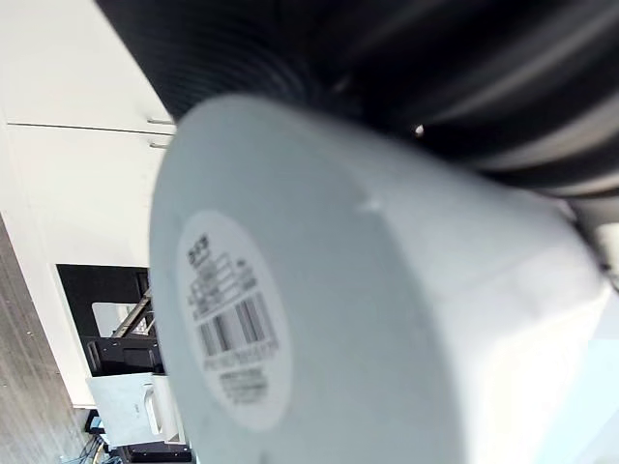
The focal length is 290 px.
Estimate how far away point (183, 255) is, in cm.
8.9
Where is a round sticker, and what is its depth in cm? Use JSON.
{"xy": [230, 302], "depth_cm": 7.8}
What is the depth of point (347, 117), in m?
0.063
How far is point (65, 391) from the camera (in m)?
1.243
